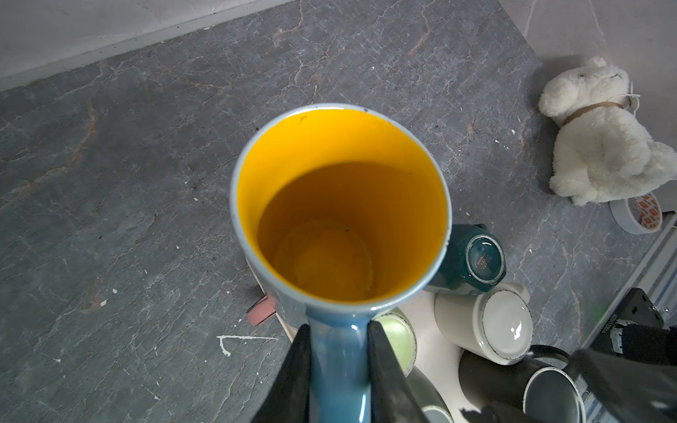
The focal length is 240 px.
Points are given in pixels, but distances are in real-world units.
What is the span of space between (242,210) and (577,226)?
1.930ft

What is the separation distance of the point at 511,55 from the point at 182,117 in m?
0.62

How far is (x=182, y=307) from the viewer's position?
0.954 ft

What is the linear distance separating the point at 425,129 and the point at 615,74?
32.3 centimetres

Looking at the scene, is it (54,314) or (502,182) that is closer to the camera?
(54,314)

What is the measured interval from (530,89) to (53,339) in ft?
2.64

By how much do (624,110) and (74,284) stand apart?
794 millimetres

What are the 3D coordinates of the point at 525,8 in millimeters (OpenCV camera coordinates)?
(422, -429, 529)

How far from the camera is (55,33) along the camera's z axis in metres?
0.30

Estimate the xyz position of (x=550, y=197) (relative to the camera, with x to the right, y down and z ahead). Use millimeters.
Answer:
(384, -25, 440)

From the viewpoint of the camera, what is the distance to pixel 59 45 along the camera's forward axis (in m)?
0.31

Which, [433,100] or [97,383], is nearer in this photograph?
[97,383]

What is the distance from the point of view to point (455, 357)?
1.140ft

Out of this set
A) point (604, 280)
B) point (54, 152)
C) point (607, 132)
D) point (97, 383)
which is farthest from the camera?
point (604, 280)

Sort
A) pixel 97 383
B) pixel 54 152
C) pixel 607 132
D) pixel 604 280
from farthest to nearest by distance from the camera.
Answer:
pixel 604 280 > pixel 607 132 > pixel 54 152 > pixel 97 383

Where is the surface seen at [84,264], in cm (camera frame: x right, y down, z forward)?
(-28.3, 5.5, 27.8)

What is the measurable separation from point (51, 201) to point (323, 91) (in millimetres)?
360

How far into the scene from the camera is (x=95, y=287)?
27.7 cm

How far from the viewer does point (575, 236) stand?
0.43 metres

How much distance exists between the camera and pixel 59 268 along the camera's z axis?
273 mm

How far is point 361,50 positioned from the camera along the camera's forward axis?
410 millimetres

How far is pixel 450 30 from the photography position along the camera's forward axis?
466 millimetres

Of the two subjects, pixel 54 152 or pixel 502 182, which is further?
pixel 502 182
